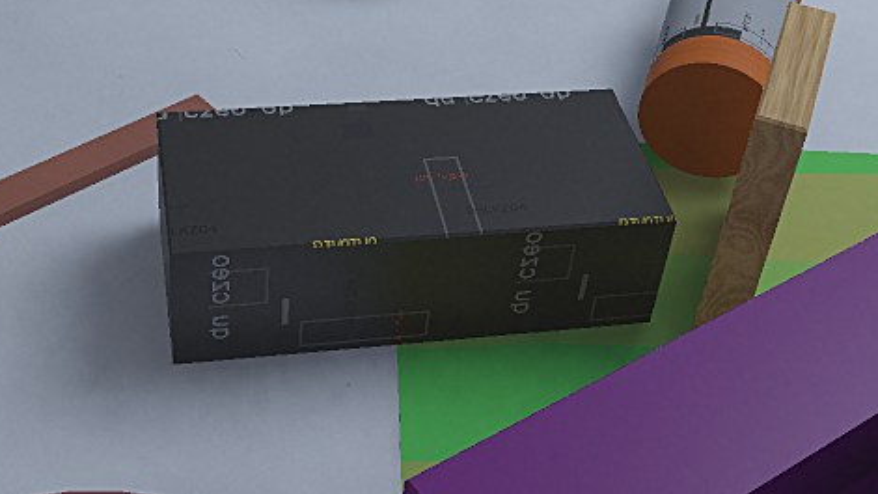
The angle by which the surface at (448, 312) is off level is 90°.
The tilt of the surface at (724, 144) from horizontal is 90°.
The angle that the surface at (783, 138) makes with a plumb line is 0°.
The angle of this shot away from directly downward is 47°.
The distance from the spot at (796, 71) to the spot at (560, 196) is 68 millimeters.
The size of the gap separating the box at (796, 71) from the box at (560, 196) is 12 millimeters.
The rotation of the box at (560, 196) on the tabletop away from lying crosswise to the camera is 12°.
